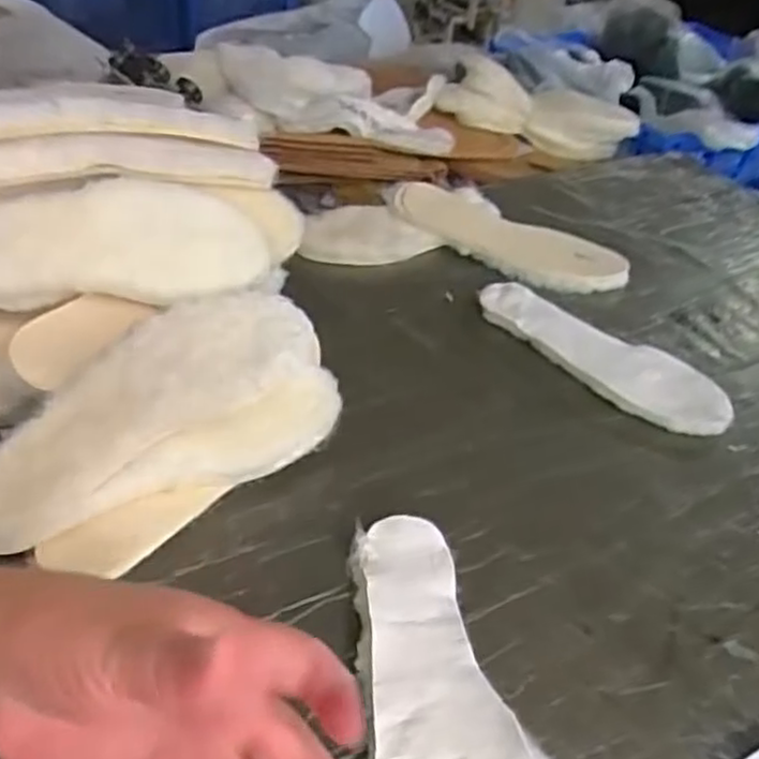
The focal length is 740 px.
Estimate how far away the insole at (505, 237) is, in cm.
89.5
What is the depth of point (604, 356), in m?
0.749
